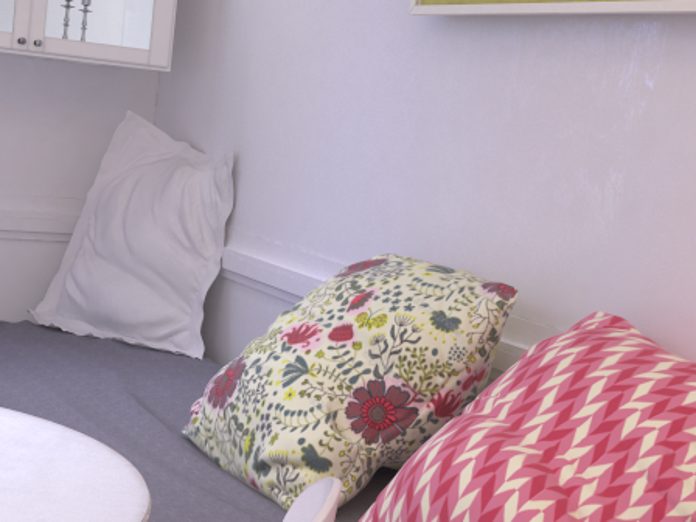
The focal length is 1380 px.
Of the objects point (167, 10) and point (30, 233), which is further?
point (30, 233)

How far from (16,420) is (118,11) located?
5.91 feet

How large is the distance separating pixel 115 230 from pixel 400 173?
116cm

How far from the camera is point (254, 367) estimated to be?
2565 millimetres

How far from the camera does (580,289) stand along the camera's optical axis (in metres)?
2.48

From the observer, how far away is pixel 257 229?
11.9 feet

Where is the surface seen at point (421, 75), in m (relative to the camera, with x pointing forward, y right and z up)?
(2.96, 0.16, 0.40)

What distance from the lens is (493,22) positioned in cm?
274

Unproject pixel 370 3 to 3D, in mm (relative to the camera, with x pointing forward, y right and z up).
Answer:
(3166, 52, 593)

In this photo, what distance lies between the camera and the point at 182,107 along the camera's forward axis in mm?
4097

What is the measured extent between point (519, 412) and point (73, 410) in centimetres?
122

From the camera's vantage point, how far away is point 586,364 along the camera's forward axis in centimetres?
205

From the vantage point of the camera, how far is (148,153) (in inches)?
159

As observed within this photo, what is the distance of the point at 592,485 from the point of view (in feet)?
6.18

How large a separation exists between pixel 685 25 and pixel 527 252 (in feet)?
1.82

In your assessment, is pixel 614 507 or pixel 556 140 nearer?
pixel 614 507

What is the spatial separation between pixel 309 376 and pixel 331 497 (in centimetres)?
124

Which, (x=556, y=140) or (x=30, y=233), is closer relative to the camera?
(x=556, y=140)

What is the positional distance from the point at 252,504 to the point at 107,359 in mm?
1232

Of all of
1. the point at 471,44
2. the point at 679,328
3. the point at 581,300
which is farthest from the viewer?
the point at 471,44

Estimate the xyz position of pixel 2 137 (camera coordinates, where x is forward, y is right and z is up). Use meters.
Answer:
(4.06, -1.02, 0.36)

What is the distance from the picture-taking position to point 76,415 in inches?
114

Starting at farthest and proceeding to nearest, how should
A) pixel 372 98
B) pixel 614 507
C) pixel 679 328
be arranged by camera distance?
1. pixel 372 98
2. pixel 679 328
3. pixel 614 507
